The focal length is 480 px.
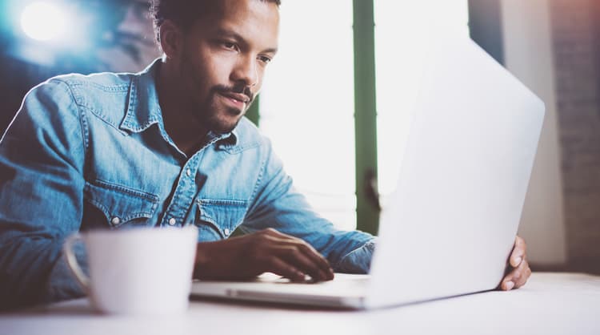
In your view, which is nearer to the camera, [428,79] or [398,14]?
[428,79]

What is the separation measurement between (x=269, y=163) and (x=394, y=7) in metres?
1.73

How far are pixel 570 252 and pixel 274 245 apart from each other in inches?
91.9

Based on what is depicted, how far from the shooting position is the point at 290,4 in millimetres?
2762

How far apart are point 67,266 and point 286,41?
87.5 inches

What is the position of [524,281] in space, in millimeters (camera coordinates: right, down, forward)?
(333, 169, 712)

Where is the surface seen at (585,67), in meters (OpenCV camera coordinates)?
(1.53, -0.53, 2.58)

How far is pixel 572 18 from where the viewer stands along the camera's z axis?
2.63 meters

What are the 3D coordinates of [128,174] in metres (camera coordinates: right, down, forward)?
(-0.38, 0.02, 1.08)

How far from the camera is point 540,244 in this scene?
8.21 feet

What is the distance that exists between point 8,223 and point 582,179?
264 centimetres

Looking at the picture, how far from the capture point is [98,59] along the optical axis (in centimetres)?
246

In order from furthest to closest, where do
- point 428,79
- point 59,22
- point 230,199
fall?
point 59,22, point 230,199, point 428,79

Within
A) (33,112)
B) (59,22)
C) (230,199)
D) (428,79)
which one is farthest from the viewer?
(59,22)

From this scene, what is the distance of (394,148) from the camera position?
2.57m

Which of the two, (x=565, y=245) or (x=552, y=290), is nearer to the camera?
(x=552, y=290)

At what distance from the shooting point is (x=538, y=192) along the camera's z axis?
8.33ft

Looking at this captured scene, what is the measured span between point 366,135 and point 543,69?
1.03 metres

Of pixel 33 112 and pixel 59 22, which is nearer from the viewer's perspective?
pixel 33 112

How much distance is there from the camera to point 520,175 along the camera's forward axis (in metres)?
0.63

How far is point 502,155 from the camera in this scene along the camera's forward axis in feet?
1.82

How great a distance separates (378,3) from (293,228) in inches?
73.1

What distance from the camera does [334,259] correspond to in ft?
3.58
